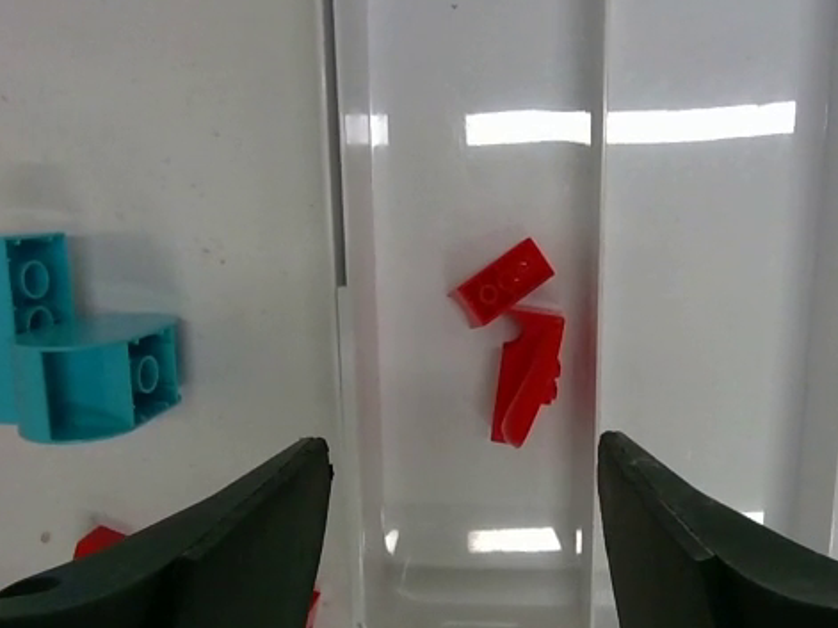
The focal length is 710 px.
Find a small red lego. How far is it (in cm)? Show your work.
Position in the image: (493, 290)
Edge pixels: (466, 311), (544, 254)
Apparent span = sqrt((544 - 466)^2 + (311 - 254)^2) = 97 px
Real span ≈ 3.3 cm
Depth = focal length * real span / apparent span = 710 * 3.3 / 97 = 24.2 cm
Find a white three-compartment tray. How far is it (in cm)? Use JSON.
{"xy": [652, 104], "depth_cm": 23.9}
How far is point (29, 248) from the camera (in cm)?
23.8
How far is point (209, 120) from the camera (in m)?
0.254
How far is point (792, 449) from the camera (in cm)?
26.2
